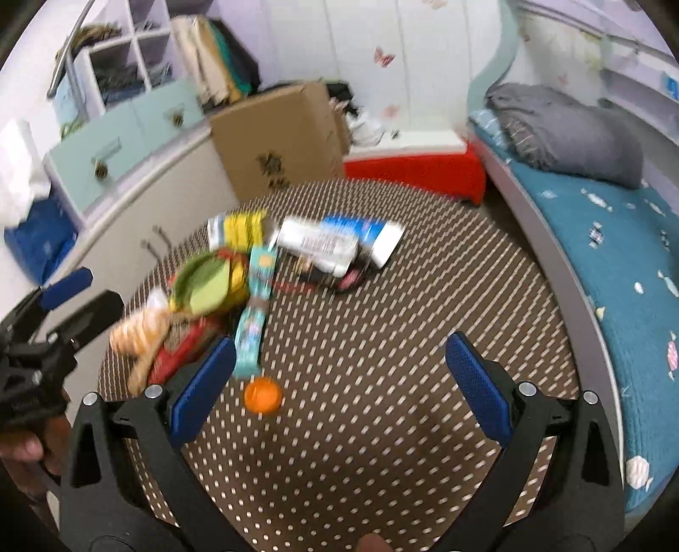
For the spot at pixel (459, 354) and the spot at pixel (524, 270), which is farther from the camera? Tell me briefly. Probably the spot at pixel (524, 270).
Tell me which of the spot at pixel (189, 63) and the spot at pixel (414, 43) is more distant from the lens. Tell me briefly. the spot at pixel (414, 43)
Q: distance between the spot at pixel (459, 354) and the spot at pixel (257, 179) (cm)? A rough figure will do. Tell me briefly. Approximately 111 cm.
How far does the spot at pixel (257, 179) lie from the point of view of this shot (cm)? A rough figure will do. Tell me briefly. Close to 106 cm.
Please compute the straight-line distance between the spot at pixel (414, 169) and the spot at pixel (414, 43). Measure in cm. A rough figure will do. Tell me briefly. Around 79 cm.
